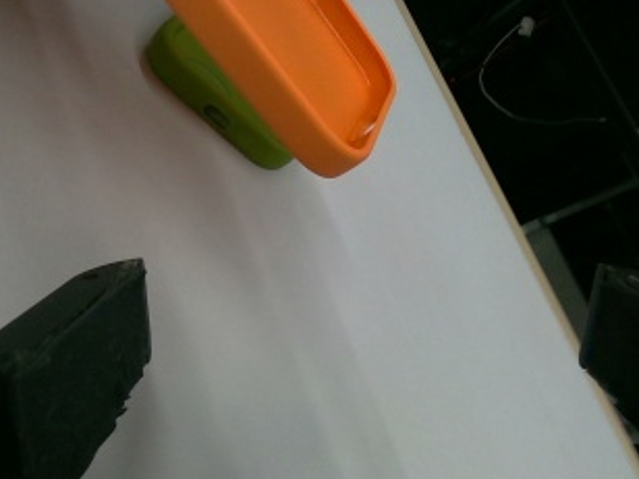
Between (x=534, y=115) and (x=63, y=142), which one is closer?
(x=63, y=142)

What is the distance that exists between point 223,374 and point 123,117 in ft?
0.319

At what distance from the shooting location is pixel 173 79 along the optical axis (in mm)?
179

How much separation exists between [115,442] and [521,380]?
25.8 cm

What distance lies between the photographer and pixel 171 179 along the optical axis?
0.165 m

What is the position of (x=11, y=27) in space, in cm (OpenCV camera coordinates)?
(-10.0, -6.9, 14.5)

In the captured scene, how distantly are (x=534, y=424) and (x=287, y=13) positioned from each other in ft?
0.900

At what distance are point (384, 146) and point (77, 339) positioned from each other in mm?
256

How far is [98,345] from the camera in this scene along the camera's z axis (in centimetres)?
6.9

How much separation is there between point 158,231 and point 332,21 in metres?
0.092

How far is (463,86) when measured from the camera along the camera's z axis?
1.633 meters

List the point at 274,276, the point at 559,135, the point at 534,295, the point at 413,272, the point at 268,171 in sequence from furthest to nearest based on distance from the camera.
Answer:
the point at 559,135, the point at 534,295, the point at 413,272, the point at 268,171, the point at 274,276

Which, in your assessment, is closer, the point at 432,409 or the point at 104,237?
the point at 104,237

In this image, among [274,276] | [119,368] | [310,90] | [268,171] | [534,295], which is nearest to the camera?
[119,368]

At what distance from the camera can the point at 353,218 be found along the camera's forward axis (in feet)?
0.774

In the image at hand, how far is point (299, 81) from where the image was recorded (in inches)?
5.06

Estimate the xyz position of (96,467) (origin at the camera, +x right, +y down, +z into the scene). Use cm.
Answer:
(-5.5, 5.6, 11.0)

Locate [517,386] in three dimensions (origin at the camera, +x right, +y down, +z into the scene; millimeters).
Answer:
(126, 94, 285)

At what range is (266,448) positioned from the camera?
0.147m

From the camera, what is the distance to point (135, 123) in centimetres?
16.4

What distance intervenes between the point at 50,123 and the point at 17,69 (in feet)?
0.066

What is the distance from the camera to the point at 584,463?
30.7 centimetres

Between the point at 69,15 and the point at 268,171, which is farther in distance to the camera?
the point at 268,171
